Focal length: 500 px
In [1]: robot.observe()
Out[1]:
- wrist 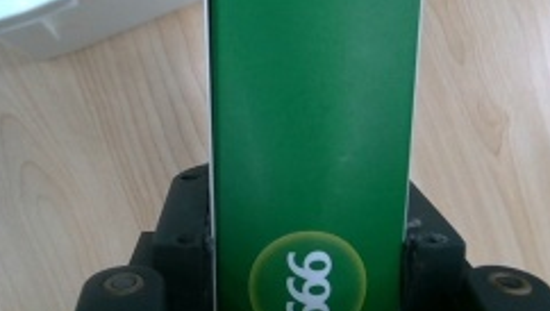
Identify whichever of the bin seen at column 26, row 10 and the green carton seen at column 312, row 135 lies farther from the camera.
The more distant is the bin.
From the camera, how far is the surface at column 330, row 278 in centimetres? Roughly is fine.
Roughly 8 centimeters from the viewpoint.
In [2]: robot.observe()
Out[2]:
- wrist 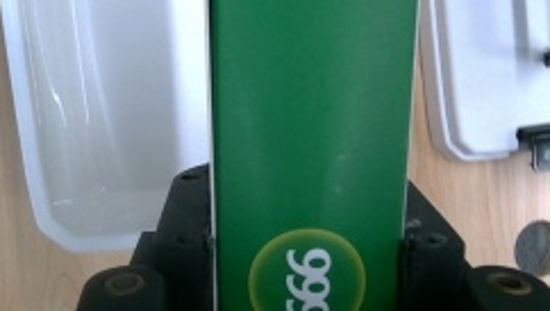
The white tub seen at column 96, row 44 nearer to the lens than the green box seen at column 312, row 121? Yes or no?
no
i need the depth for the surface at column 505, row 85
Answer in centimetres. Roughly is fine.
The surface at column 505, row 85 sits about 39 centimeters away.
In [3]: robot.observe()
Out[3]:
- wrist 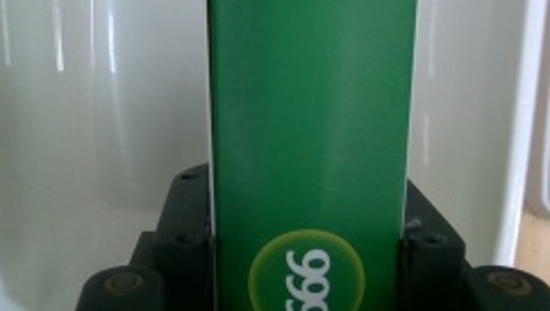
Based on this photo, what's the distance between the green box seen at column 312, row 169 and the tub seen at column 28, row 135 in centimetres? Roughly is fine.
I get 23 centimeters.
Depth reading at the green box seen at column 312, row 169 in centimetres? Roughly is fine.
Maybe 8 centimeters.
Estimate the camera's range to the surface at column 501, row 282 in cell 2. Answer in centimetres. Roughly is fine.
It's about 8 centimeters away.
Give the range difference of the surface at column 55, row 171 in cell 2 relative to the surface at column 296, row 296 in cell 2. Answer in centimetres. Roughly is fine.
by 25 centimeters
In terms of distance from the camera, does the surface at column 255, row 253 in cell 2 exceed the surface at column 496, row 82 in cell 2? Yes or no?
no
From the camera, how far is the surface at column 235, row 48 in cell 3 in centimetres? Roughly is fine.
I'd estimate 7 centimeters.
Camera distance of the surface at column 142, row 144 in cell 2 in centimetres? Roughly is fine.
The surface at column 142, row 144 in cell 2 sits about 34 centimeters away.
